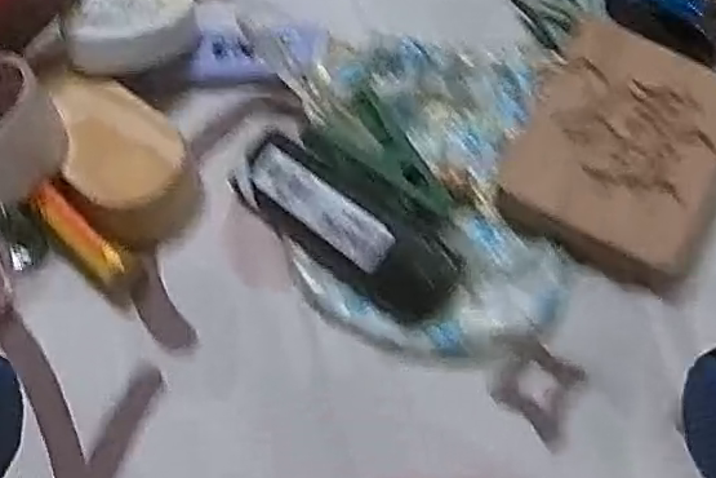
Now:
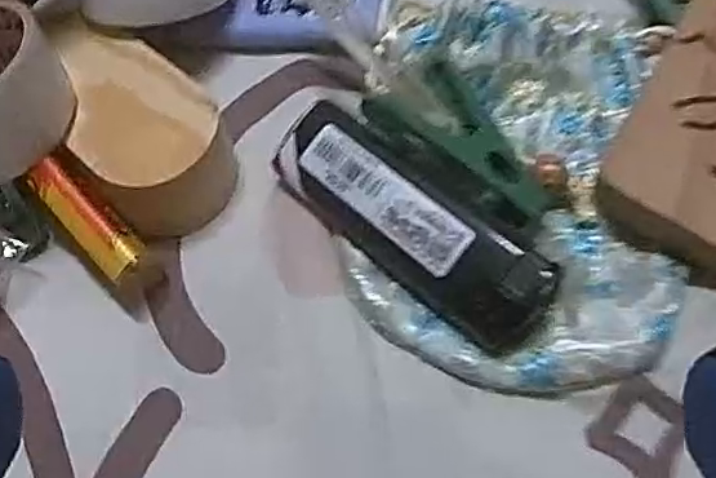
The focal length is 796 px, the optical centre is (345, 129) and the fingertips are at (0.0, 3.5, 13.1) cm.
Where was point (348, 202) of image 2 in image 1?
[291, 211]
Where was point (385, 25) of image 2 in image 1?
[318, 63]
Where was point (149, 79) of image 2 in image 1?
[125, 115]
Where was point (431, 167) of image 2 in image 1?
[357, 180]
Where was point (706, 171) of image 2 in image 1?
[585, 174]
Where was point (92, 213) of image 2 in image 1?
[85, 228]
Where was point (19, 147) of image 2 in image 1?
[23, 176]
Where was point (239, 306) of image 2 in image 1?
[206, 298]
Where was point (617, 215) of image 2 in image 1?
[510, 213]
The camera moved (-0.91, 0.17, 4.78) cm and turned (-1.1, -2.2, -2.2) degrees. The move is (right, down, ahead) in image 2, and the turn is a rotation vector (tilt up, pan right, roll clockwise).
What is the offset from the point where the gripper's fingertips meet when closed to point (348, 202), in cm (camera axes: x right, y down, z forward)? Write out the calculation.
In image 1: (291, 211)
Lens distortion: small
With the camera's turn undone = (291, 211) rotated by (1.1, 2.2, 2.2) degrees = (319, 194)
Disparity in x = 319 − 348 = -29 px
Pixels from centre = 319 − 345 = -26 px
Depth = (focal length × move right − pixels from centre × move ahead) / disparity = (796 × (-0.91) − (-26) × 4.78) / (-29) = (-724.36 − (-124.28)) / (-29) = -600.08 / (-29) = 20.7 cm
Right of the camera = (x − centre x) × depth / focal length = (348 − 345) × 20.7 / 796 = 0.1 cm
Down from the camera = (y − centre y) × depth / focal length = (202 − 129) × 20.7 / 796 = 1.9 cm
Offset = (right, down, depth) − fingertips = (0.1, 1.9, 20.7) − (0.0, 3.5, 13.1) = (0.1, -1.6, 7.6) cm
If I closed now, would that point be between the fingertips? no
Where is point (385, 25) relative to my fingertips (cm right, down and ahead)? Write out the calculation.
In image 1: (318, 63)
Lens distortion: small
With the camera's turn undone = (318, 63) rotated by (1.1, 2.2, 2.2) degrees = (351, 47)
Disparity in x = 351 − 385 = -34 px
Pixels from centre = 351 − 345 = 6 px
Depth = (focal length × move right − pixels from centre × move ahead) / disparity = (796 × (-0.91) − 6 × 4.78) / (-34) = (-724.36 − 28.68) / (-34) = -753.04 / (-34) = 22.1 cm
Right of the camera = (x − centre x) × depth / focal length = (385 − 345) × 22.1 / 796 = 1.1 cm
Down from the camera = (y − centre y) × depth / focal length = (25 − 129) × 22.1 / 796 = -2.9 cm
Offset = (right, down, depth) − fingertips = (1.1, -2.9, 22.1) − (0.0, 3.5, 13.1) = (1.1, -6.4, 9.0) cm
If I closed now, would that point be between the fingertips? no
